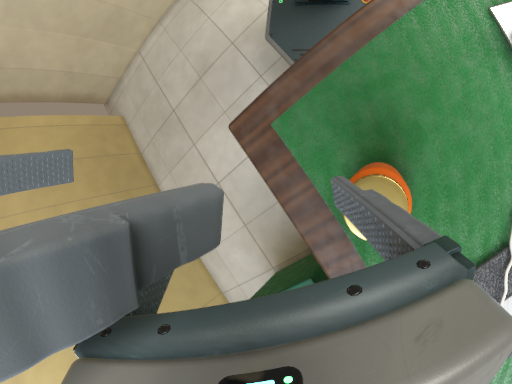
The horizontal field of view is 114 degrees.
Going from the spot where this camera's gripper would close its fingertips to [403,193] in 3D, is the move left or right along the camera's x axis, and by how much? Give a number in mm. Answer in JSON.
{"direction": "right", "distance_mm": 195}

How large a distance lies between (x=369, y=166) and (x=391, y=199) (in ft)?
0.295

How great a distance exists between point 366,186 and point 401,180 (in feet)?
0.194

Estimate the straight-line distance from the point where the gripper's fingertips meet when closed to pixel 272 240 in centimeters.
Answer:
134.4

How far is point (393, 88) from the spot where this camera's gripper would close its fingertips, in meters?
0.414

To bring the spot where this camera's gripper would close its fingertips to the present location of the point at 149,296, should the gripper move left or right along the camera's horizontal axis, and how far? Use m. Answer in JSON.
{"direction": "left", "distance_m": 0.059}

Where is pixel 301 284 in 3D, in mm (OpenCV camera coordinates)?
(170, 346, 915)

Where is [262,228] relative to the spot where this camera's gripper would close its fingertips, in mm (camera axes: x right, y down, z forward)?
(39, 203, 1331)

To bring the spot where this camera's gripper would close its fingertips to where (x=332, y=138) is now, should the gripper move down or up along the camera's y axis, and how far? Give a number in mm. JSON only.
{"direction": "up", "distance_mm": 126}

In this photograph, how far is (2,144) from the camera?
102.6 centimetres

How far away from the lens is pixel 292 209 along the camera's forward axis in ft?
1.919

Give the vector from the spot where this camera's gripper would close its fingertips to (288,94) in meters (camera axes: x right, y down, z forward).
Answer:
(0.072, -0.232, 0.336)

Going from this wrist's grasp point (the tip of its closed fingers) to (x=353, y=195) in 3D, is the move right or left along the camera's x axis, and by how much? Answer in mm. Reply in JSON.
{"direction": "right", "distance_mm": 62}

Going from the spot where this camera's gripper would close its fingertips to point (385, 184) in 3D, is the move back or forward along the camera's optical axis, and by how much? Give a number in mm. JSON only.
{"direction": "forward", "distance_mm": 105}

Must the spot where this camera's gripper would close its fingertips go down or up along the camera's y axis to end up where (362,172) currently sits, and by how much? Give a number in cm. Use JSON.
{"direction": "up", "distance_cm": 4.4}

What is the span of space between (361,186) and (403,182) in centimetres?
6.8

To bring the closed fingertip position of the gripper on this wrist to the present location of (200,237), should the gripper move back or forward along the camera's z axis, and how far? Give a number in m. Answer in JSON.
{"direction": "back", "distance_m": 0.124}

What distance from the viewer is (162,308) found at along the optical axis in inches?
53.92

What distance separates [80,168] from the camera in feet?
4.746

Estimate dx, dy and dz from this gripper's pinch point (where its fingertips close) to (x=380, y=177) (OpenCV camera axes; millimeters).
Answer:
(165, -35, 107)
